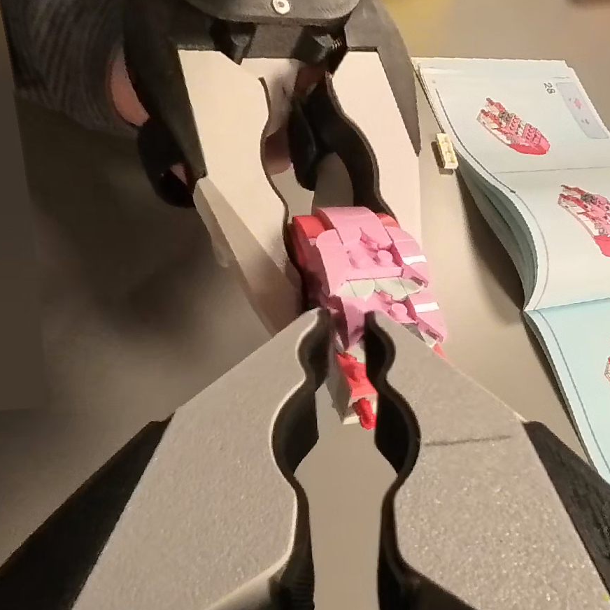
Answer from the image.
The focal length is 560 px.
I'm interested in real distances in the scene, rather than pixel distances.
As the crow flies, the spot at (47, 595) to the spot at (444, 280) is 26 centimetres.
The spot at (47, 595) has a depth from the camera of 7 centimetres.
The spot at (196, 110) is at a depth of 18 centimetres.
